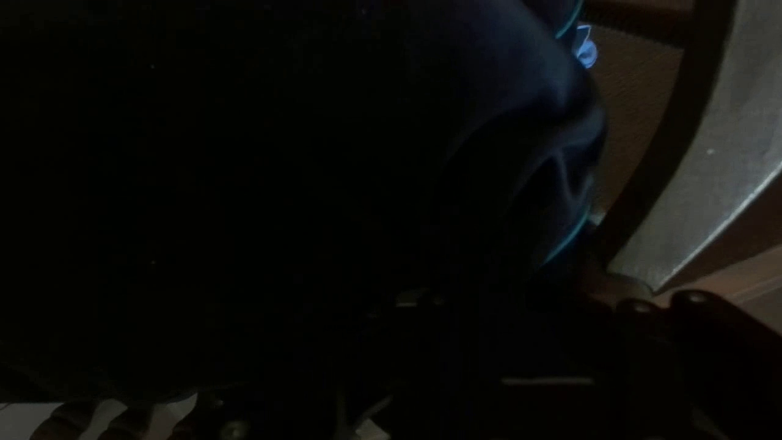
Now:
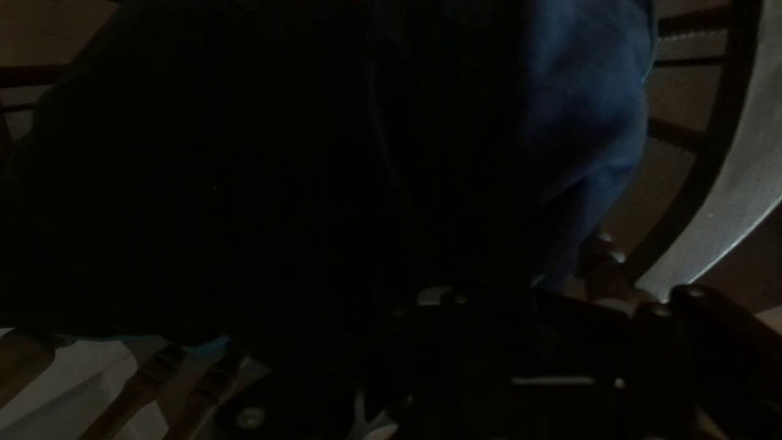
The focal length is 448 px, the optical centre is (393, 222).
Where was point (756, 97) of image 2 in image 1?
out of view
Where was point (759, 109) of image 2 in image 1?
out of view
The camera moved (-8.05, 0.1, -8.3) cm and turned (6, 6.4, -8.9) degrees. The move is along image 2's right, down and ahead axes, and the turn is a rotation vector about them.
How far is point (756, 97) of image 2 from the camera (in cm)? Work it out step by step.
Same point in image 1: out of view, so can't triangulate
Depth by eye ≈ 21.6 cm
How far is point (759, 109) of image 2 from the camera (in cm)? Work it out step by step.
Same point in image 1: out of view, so can't triangulate
Depth by eye ≈ 21.8 cm
